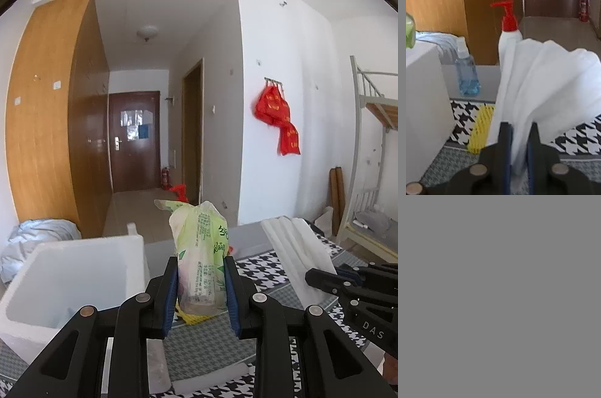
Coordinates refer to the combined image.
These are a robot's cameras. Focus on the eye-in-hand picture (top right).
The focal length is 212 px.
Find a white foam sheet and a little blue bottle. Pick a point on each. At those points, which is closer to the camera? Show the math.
White foam sheet: pixel (552, 81), depth ~ 12.7 cm
Little blue bottle: pixel (466, 74), depth ~ 43.7 cm
Depths: 12.7 < 43.7
Closer: white foam sheet
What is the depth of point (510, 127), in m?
0.117
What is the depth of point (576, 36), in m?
2.880
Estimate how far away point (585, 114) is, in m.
0.132
